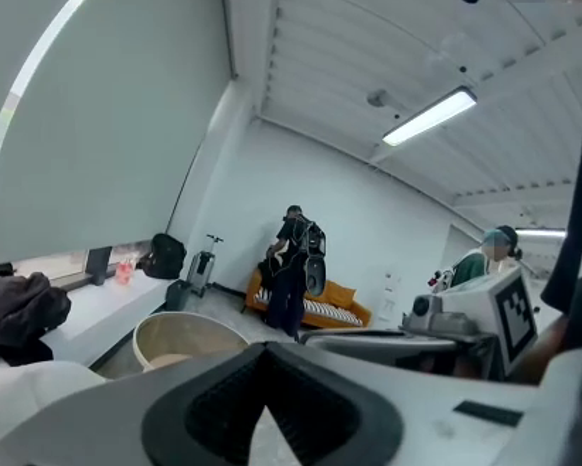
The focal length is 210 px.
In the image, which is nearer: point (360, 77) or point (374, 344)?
point (374, 344)

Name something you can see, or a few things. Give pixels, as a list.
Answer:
- person (292, 264)

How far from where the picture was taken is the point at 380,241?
3.42 metres

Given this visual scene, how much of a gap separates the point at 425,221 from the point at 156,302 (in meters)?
4.18

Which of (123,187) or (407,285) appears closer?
(123,187)

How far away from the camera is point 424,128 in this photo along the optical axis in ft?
6.04

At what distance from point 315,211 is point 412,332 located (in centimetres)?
306.5

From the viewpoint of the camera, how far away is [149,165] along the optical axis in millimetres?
1166

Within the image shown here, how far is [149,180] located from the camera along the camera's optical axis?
1.24 m

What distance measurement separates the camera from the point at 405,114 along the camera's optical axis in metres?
2.21

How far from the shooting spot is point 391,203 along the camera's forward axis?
11.342 feet

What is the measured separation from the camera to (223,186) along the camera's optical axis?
108.07 inches

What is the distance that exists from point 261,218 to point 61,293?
2.58m

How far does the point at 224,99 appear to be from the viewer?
2.01m

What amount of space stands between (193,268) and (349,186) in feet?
8.42

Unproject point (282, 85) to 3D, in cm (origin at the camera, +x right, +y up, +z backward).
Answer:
(-5.9, 190.0, -245.9)

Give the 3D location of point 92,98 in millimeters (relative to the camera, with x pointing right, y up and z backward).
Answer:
(-740, 540, -532)

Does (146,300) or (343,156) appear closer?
(146,300)
